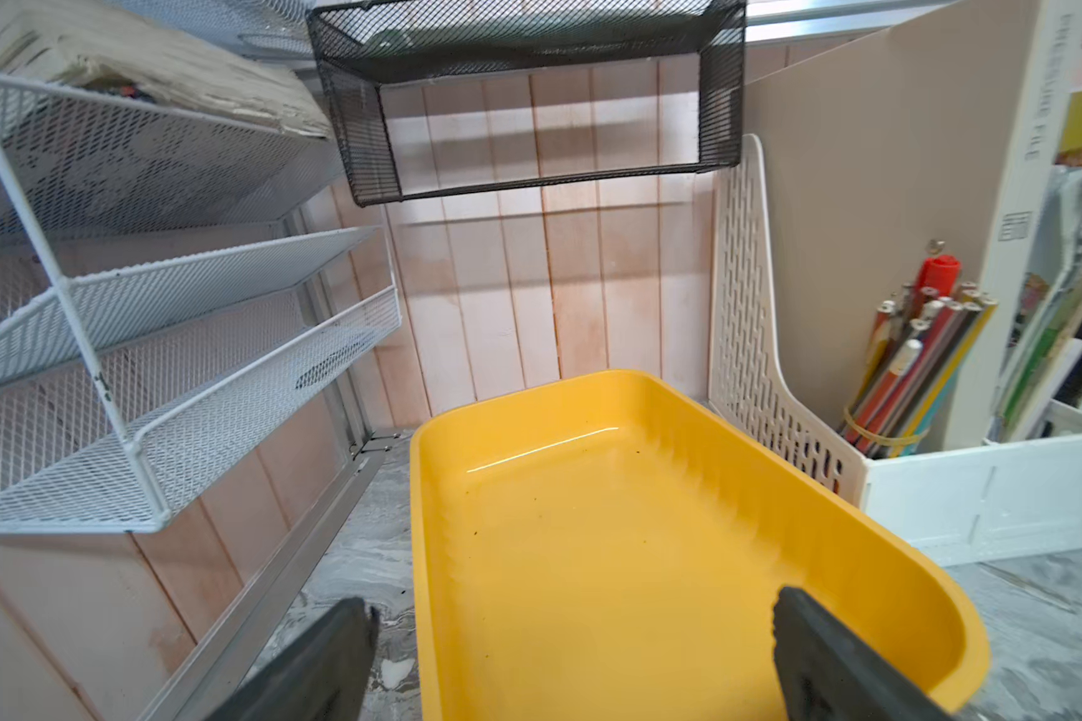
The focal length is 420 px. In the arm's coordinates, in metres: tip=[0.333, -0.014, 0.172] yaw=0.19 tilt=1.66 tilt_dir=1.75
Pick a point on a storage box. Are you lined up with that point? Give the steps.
Storage box: pixel (598, 507)
Where the gripper would land if lowered vertically: below the image
Gap right in the image ~ 0.006 m
Gap up in the image ~ 0.228 m
Image right, in the arm's axes = (cos(yaw), sin(yaw)) = (cos(0.19), sin(0.19)) = (0.982, 0.189)
Image up, in the arm's axes = (-sin(yaw), cos(yaw)) = (-0.189, 0.982)
Move = gap right * image right + gap up * image up = 0.006 * (0.982, 0.189) + 0.228 * (-0.189, 0.982) = (-0.037, 0.225) m
Goal = tip + move = (0.333, -0.014) + (-0.037, 0.225) = (0.296, 0.211) m
Length of the move = sqrt((-0.037)**2 + 0.225**2) = 0.228 m
Lined up (within 0.02 m)? 0.228 >= 0.02, so no
